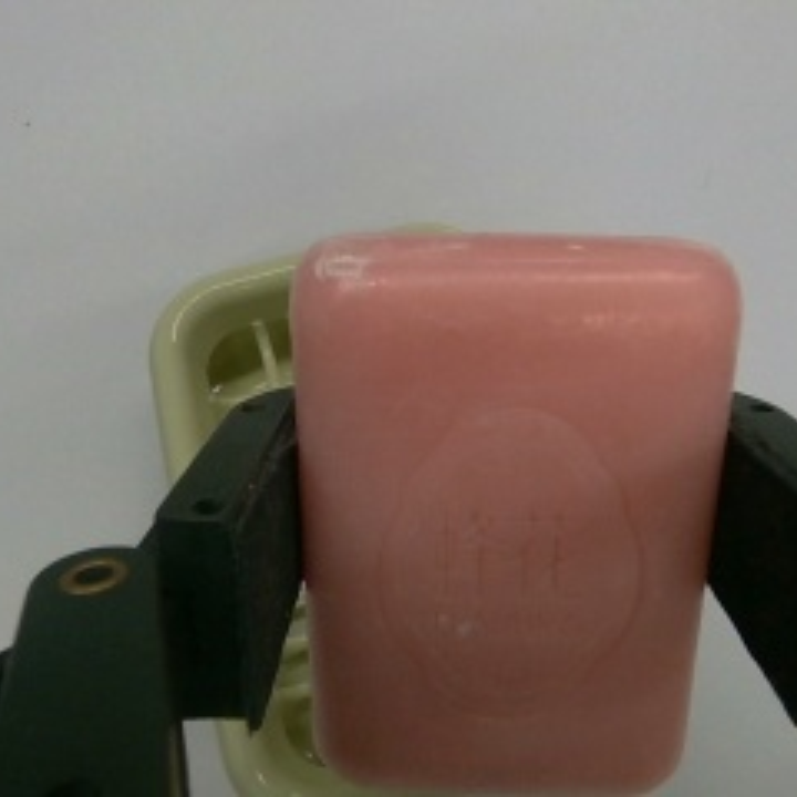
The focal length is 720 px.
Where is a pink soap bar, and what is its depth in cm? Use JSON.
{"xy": [516, 356], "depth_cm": 7.8}
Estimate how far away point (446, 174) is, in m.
0.22
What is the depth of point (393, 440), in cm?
8.0
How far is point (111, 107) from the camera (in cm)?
22.9
